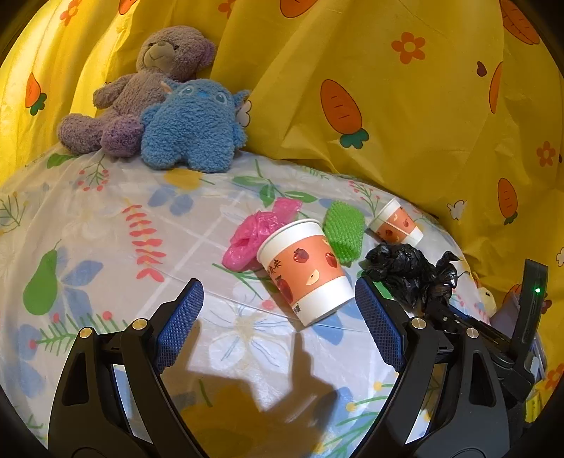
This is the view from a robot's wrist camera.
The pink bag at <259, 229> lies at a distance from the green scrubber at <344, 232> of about 12.2 centimetres.
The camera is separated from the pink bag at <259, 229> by 19.7 centimetres.
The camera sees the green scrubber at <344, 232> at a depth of 26.5 centimetres.
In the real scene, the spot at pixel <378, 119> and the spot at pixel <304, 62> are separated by 21.0 centimetres, point to point.
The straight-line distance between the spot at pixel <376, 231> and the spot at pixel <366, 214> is 6.9 centimetres.
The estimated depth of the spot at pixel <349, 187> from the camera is 42.2 centimetres.
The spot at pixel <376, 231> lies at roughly 32.0 centimetres from the camera.
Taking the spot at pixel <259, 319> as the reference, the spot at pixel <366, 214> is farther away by 20.2 centimetres.
